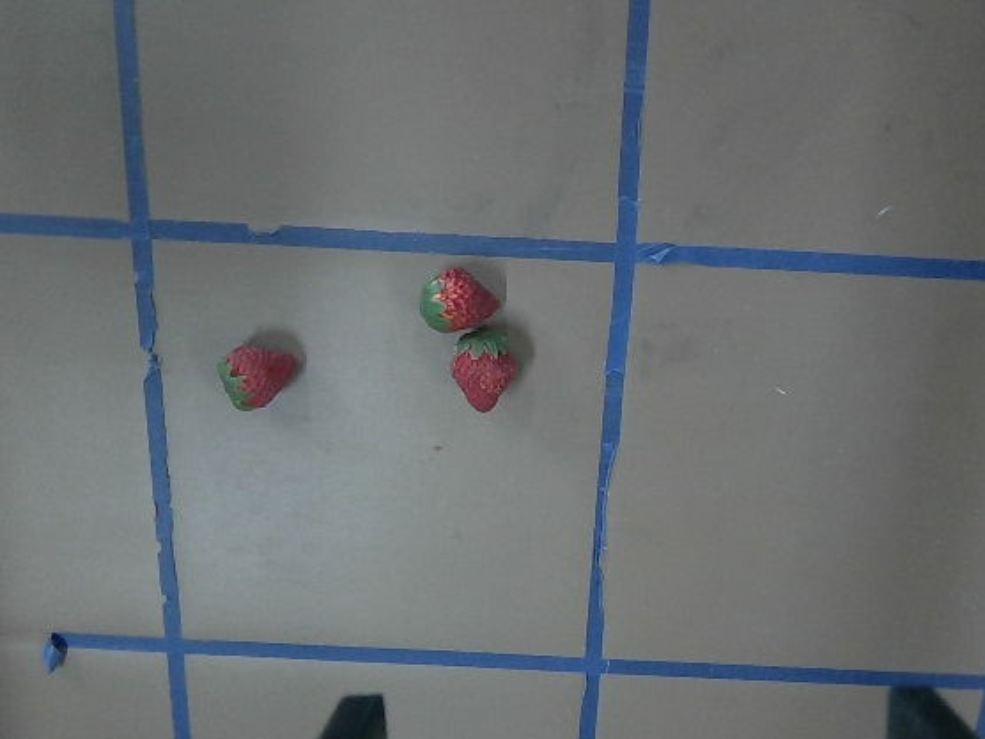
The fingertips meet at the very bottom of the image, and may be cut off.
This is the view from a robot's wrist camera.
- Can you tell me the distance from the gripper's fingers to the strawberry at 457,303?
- The strawberry at 457,303 lies roughly 26.6cm from the fingertips.
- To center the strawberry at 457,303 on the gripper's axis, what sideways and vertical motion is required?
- It's 6.8cm to the left and 8.6cm up in the gripper's frame.
